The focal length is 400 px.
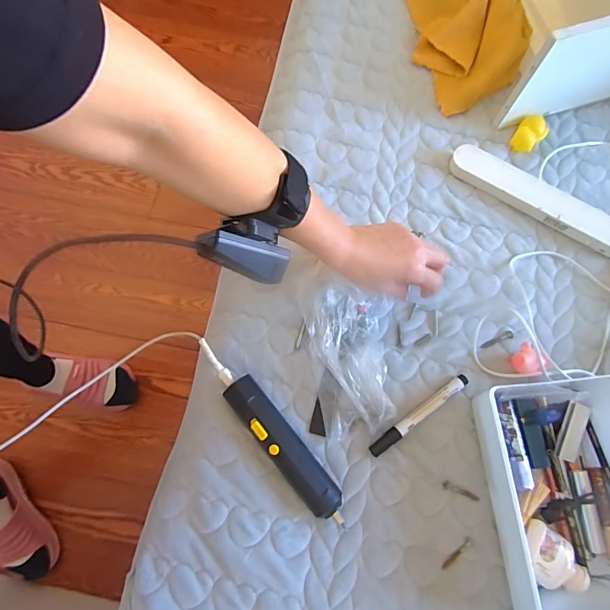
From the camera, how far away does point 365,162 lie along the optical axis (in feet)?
1.750

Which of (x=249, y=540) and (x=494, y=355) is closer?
(x=249, y=540)

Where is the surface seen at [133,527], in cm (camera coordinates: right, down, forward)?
(-35.1, 45.9, 83.9)

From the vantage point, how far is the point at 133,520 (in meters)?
0.843

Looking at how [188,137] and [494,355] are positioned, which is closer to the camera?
[188,137]

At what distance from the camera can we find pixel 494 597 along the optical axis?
1.269 ft

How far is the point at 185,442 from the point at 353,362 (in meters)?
0.198

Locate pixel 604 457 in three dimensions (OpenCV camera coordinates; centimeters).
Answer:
(32.3, 16.4, 40.9)

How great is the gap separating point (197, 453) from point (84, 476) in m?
0.599

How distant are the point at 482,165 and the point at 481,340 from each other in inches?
9.01

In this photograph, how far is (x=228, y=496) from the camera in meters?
0.409

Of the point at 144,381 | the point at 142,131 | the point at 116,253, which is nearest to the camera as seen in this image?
the point at 142,131

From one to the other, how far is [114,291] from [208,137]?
830 millimetres

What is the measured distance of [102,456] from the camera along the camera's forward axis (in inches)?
34.49

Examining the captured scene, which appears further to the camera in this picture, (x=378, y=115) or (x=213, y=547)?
(x=378, y=115)

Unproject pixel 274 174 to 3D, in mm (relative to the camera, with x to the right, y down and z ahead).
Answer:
(-21, -92, 289)

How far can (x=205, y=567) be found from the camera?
1.292ft

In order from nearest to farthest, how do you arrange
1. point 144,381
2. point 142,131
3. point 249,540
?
point 142,131 < point 249,540 < point 144,381

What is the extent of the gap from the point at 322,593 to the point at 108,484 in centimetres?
64.7

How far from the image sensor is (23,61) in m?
0.166

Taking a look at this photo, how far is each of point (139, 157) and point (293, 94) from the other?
0.371m

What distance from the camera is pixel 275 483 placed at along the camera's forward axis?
1.357ft

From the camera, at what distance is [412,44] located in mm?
584
